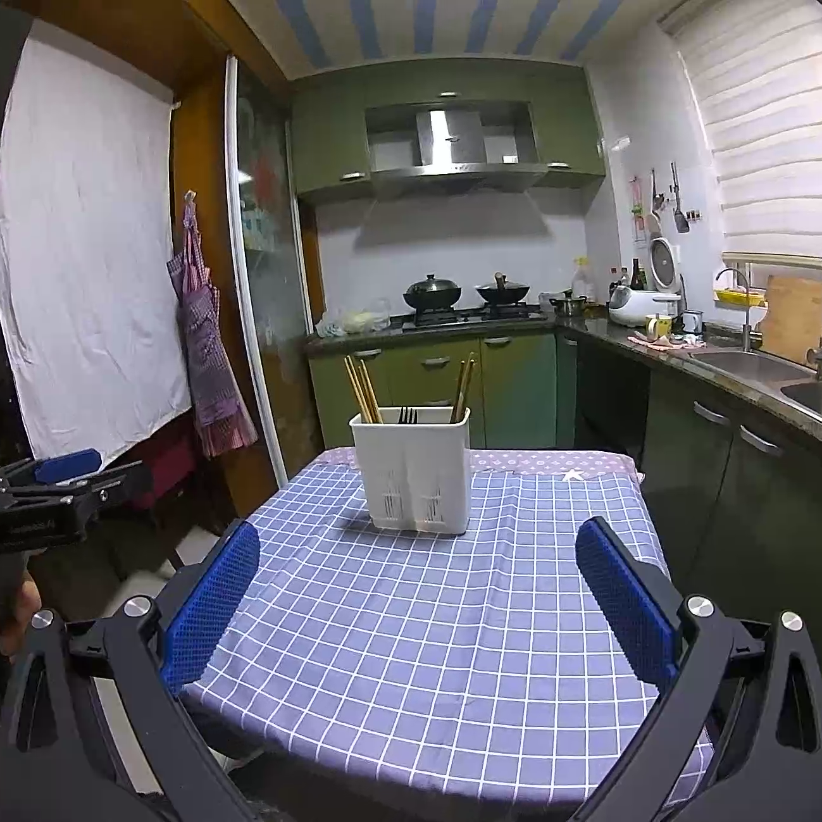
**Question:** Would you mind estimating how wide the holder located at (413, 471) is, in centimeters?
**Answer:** Around 14.5 cm across.

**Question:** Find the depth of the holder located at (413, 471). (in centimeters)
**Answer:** It's roughly 47.9 cm from the lens.

